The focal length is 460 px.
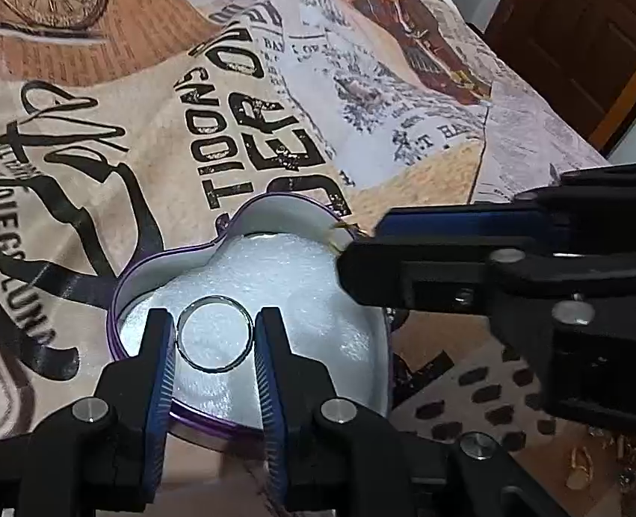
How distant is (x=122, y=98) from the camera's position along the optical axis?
0.277 metres

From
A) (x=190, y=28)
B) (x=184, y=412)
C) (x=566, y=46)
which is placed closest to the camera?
(x=184, y=412)

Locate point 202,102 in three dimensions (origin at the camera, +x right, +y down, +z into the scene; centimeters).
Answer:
(-6.0, -8.3, 23.0)

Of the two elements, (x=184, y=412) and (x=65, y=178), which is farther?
(x=65, y=178)

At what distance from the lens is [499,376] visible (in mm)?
163

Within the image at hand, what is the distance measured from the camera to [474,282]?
9.6 cm

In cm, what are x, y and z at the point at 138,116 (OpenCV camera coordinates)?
(-10.8, -8.7, 25.6)

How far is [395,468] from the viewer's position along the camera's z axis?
70mm

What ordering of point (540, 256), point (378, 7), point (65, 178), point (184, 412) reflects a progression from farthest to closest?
point (378, 7) → point (65, 178) → point (184, 412) → point (540, 256)

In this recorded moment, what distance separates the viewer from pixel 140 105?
26.7 centimetres

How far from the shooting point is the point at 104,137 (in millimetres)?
234

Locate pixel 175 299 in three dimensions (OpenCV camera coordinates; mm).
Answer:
(-50, 15, 157)

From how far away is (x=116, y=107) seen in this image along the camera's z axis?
0.874 ft

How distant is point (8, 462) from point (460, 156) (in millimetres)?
246

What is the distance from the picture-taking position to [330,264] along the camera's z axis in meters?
0.183

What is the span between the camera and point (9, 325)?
0.143 meters

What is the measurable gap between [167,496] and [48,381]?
2.40 inches

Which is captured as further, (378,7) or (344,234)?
(378,7)

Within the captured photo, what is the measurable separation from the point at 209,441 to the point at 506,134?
28.8 cm

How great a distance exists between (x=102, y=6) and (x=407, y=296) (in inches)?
16.55

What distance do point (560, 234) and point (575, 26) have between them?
200.6cm

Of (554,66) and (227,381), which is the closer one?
(227,381)

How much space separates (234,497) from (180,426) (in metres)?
0.033
